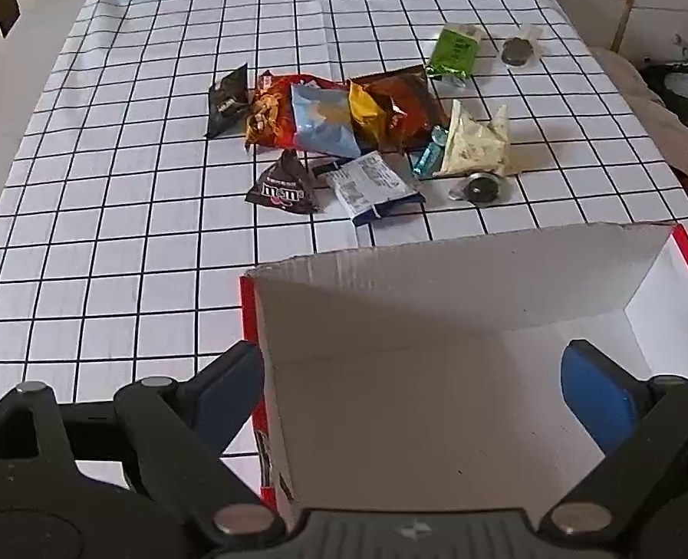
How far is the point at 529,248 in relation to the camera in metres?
0.339

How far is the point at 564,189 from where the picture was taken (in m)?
0.496

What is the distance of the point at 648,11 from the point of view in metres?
0.955

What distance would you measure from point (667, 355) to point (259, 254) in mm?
318

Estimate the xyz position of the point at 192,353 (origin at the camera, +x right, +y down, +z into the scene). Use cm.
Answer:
(-11.0, 5.5, 40.8)

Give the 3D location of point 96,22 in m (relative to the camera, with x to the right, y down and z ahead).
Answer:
(-0.343, -0.329, 0.666)

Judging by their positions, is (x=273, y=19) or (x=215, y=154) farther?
(x=273, y=19)

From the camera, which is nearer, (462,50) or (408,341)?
(408,341)

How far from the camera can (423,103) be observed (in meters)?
0.506

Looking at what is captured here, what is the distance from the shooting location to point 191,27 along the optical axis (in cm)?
65.8

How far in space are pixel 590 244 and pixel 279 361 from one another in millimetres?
220

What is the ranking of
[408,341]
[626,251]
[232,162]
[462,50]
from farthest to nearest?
[462,50]
[232,162]
[408,341]
[626,251]

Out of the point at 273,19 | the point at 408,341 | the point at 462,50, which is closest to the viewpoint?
the point at 408,341

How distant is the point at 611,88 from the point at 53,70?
67.6cm

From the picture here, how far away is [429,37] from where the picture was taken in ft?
2.102

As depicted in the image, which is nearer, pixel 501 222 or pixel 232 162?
pixel 501 222

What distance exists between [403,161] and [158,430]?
458mm

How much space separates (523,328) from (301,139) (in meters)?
0.240

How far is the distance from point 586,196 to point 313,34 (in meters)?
0.372

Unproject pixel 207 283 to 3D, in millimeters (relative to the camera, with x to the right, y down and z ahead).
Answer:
(-107, 4, 443)

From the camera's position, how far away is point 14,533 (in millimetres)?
58

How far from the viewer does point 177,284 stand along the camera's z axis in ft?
1.449

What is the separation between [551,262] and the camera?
35.2 cm
